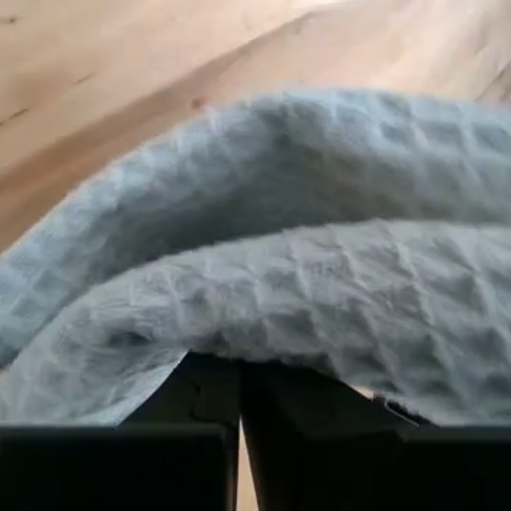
- depth of the towel located at (207,334)
[A] 32.7 inches [B] 7.0 inches [C] 15.1 inches [D] 3.2 inches
- [D]
- From the gripper's perspective, how far above or below its aim is the towel located at (207,334)?
- Up 0.6 inches.
- The towel located at (207,334) sideways from the fingers: how far?
- Left 0.3 inches.
